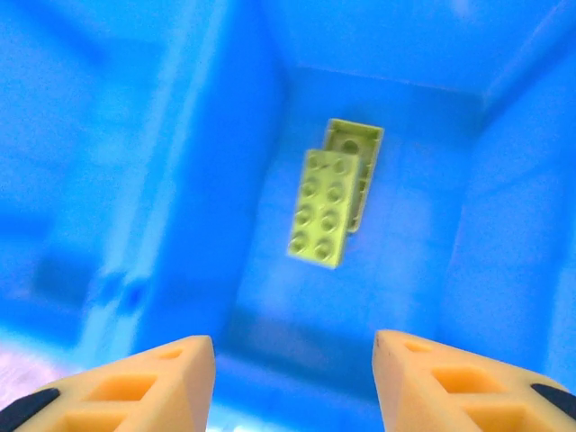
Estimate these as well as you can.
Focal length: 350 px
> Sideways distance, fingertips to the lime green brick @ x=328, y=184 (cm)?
right by 2.2
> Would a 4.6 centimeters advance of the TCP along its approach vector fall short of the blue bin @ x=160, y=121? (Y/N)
Y.
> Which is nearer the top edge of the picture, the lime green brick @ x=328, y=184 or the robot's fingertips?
The lime green brick @ x=328, y=184.
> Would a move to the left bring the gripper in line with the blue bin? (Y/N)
Y.
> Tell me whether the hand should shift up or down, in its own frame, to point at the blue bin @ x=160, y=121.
up
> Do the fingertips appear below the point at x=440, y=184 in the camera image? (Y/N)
Y.
